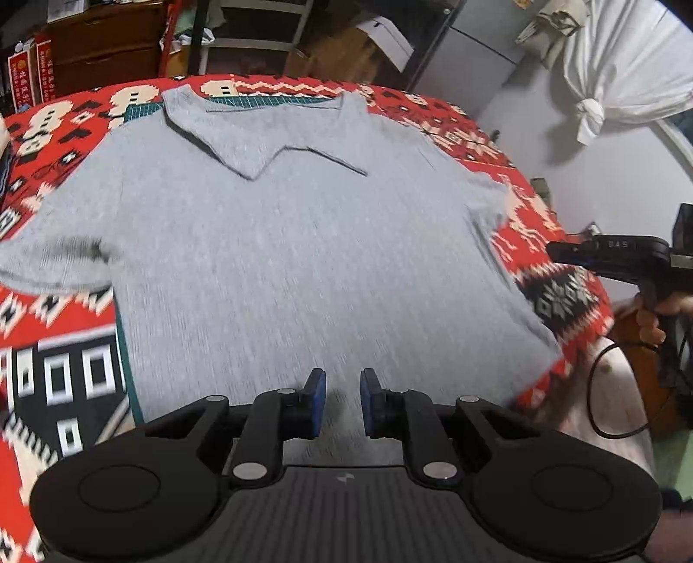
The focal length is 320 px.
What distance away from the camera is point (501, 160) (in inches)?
20.66

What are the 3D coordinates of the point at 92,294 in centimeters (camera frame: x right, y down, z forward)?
(-18.2, -0.6, 17.8)

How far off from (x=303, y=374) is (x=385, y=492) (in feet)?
0.515

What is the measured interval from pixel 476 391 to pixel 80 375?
0.980 ft

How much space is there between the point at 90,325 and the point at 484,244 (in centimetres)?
38.6

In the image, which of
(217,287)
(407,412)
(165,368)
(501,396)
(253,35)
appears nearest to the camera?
(407,412)

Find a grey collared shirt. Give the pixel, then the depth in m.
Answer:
[277,242], 0.250 m

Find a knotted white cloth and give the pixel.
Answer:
(619, 73)

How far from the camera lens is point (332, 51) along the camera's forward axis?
1.103 meters

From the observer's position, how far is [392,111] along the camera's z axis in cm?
46.9

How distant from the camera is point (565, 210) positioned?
127.8 cm

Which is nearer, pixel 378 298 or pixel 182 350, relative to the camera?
pixel 182 350

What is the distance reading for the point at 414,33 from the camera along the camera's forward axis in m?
1.044

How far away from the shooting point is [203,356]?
0.188 meters

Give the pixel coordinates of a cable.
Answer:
(589, 388)

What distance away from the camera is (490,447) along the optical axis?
65 mm

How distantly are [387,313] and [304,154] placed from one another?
0.639 ft

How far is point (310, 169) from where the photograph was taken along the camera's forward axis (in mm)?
308

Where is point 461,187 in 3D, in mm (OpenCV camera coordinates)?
(155, -155, 399)

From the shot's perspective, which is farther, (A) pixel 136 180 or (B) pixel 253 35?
(B) pixel 253 35

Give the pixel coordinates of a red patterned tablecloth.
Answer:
(56,346)
